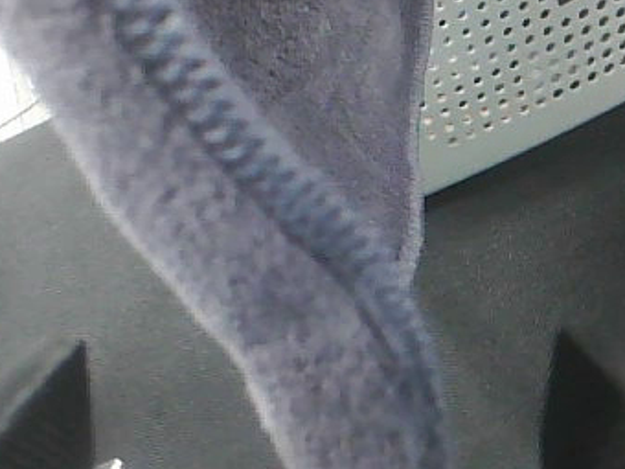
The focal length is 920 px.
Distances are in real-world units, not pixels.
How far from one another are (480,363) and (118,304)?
0.208 metres

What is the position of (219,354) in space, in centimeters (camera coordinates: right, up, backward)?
(-4.7, -6.0, -47.0)

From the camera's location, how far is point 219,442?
0.434m

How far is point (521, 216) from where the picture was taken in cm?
47.1

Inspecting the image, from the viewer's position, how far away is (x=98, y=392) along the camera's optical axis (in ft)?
1.569

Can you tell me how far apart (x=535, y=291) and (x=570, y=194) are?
6.5cm

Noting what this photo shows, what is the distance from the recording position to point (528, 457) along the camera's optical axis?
0.383 meters

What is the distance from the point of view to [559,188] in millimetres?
476

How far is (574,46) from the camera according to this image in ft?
1.480

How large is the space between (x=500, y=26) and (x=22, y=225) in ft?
1.100

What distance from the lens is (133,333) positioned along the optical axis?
499mm

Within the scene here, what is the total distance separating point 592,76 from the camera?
47.4cm

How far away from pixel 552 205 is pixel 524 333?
8.0 cm

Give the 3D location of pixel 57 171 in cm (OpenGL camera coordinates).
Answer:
(-17.3, 4.3, -62.4)

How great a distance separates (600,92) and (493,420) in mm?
189

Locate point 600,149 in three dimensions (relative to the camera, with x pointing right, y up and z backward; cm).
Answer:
(15.2, 4.5, -48.6)

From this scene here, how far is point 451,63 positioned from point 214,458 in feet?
0.698

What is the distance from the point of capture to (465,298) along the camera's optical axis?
1.463 feet

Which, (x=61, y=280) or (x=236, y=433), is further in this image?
(x=61, y=280)
